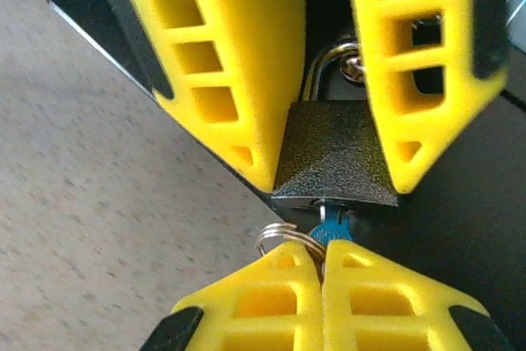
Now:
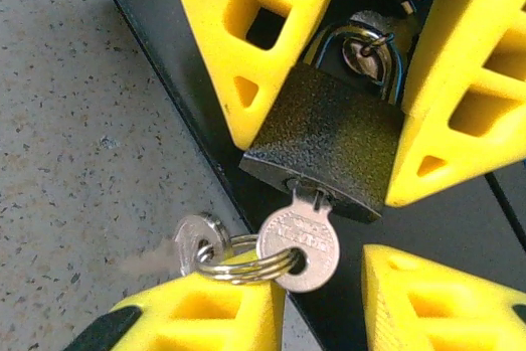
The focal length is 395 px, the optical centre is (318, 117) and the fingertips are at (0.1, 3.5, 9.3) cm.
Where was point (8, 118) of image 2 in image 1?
[171, 242]
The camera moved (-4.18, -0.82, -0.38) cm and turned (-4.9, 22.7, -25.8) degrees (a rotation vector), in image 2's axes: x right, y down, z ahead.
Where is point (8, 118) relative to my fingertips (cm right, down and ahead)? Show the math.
In image 1: (171, 242)
Lens distortion: small
Without the rotation = (171, 242) rotated by (4.9, -22.7, 25.8) degrees = (-91, 100)
Shift in x = -91 - 8 = -99 px
Pixels from centre = -91 - 318 = -409 px
Depth = (focal length × move right - pixels from centre × move ahead) / shift = (395 × (-4.18) - (-409) × (-0.38)) / (-99) = (-1651.1 - 155.42) / (-99) = -1806.52 / (-99) = 18.2 cm
Right of the camera ≈ -14.5 cm
Down from the camera ≈ 0.0 cm
Offset = (right, down, depth) - fingertips = (-14.5, 0.0, 18.2) - (0.1, 3.5, 9.3) = (-14.6, -3.5, 8.9) cm
Is that point where the fingertips would close? no
